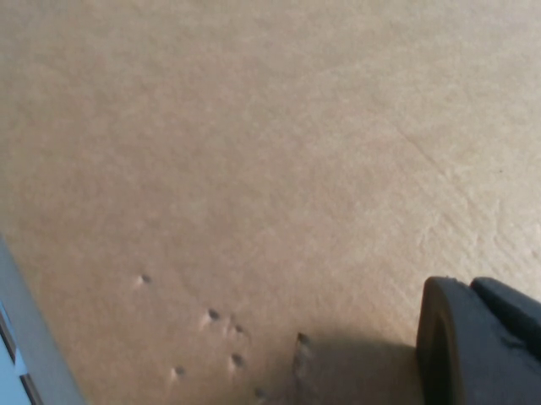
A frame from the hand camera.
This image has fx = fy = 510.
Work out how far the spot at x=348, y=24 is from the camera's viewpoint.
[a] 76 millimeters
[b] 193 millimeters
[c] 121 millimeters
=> b
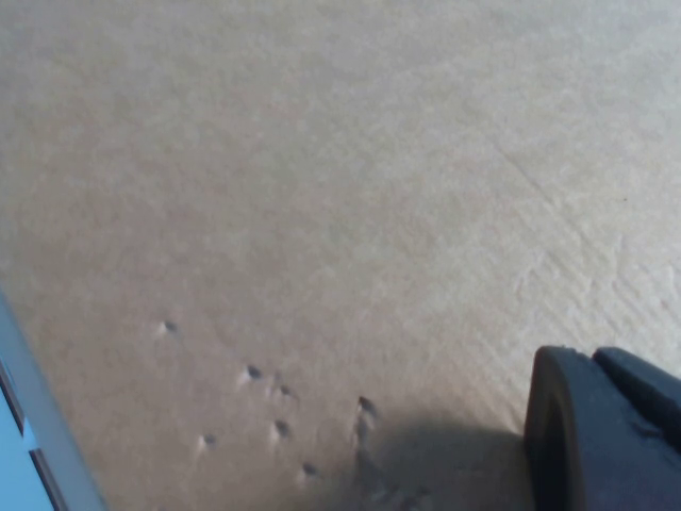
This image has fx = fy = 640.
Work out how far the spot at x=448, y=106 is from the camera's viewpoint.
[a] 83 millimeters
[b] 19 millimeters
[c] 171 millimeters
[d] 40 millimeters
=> c
